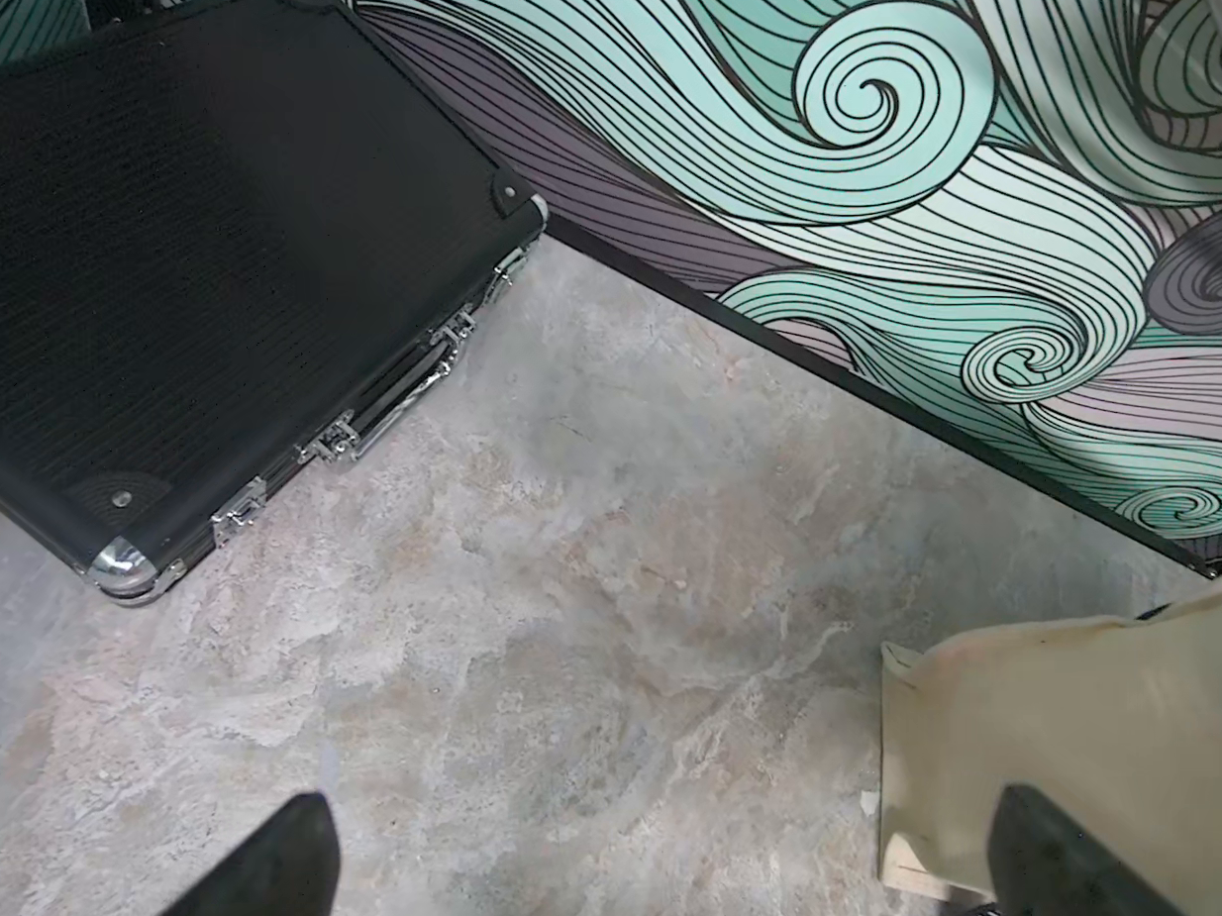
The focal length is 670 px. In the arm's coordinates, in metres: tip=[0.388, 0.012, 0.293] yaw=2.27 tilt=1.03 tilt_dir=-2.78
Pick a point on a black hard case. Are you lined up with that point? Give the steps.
Black hard case: at (137, 259)
Going straight down, the gripper lands at: (379, 806)
Offset right in the image: about -0.148 m
Offset up in the image: about 0.204 m
Image right, in the arm's axes = (cos(yaw), sin(yaw)) = (cos(2.27), sin(2.27)) = (-0.644, 0.765)
Image up, in the arm's axes = (-sin(yaw), cos(yaw)) = (-0.765, -0.644)
Move = offset right * image right + offset up * image up = -0.148 * (-0.644, 0.765) + 0.204 * (-0.765, -0.644) = (-0.061, -0.245) m
Target = tip + move = (0.388, 0.012) + (-0.061, -0.245) = (0.327, -0.233) m
Distance to move = sqrt((-0.061)^2 + (-0.245)^2) = 0.252 m
Lined up (within 0.02 m)? 0.252 >= 0.02, so no
